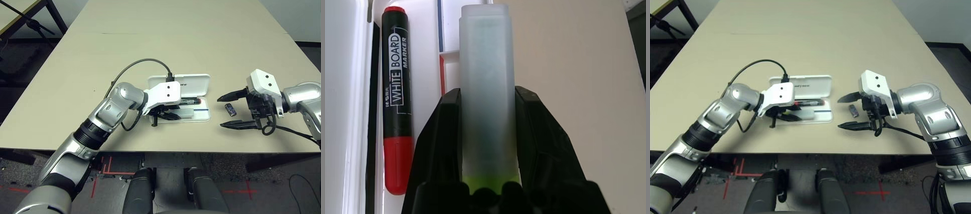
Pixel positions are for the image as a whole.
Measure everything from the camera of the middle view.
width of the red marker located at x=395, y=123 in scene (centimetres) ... 1.7
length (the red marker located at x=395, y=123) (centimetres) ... 12.3
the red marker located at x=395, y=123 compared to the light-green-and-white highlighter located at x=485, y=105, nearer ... light-green-and-white highlighter
